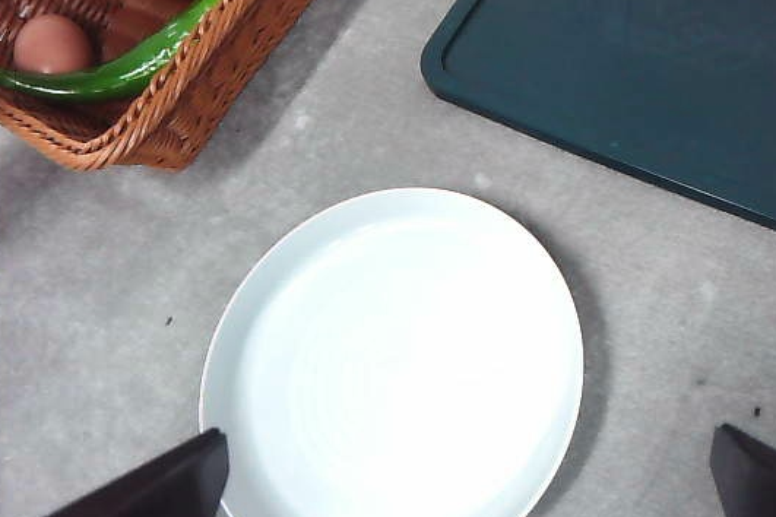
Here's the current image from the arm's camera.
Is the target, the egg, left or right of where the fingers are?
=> Left!
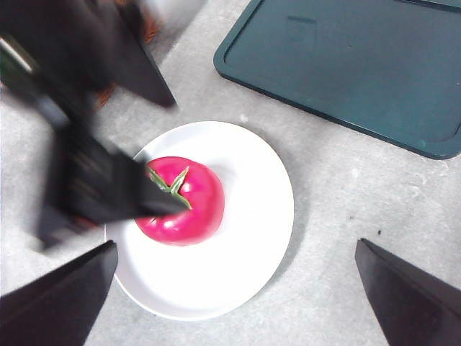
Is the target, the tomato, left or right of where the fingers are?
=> Left!
